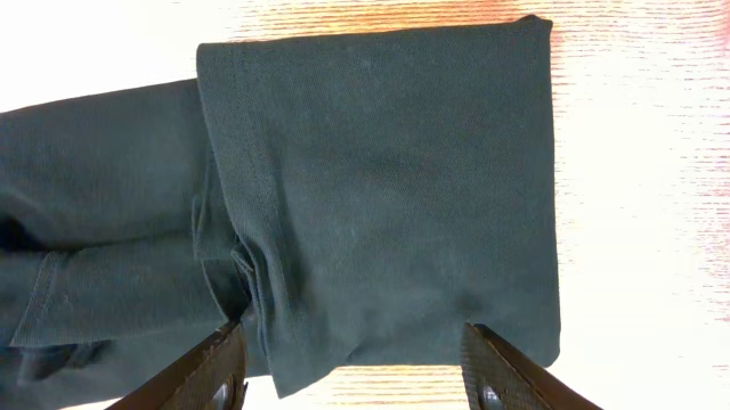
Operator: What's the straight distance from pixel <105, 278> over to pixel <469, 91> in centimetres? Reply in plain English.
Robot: A straight line from pixel <105, 278> to pixel <469, 91> would be 19.0cm long.
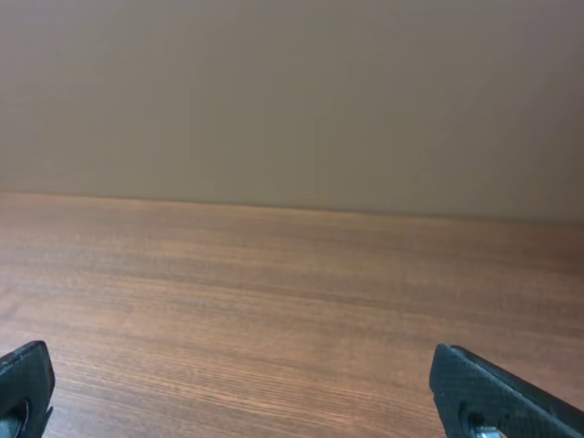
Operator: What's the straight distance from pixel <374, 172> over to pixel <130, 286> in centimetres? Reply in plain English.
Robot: A straight line from pixel <374, 172> to pixel <130, 286> would be 37.2cm long.
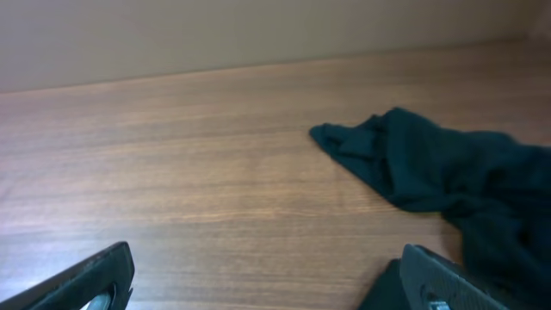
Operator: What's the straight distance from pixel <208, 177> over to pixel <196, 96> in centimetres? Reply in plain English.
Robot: A straight line from pixel <208, 177> to pixel <196, 96> would be 21.9cm long.
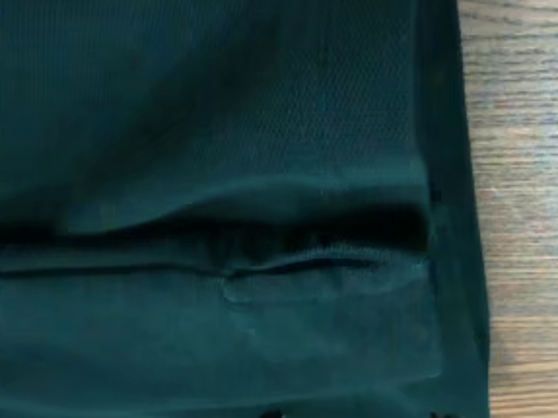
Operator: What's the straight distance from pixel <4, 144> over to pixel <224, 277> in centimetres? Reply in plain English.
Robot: A straight line from pixel <4, 144> to pixel <224, 277> would be 6.0cm long.
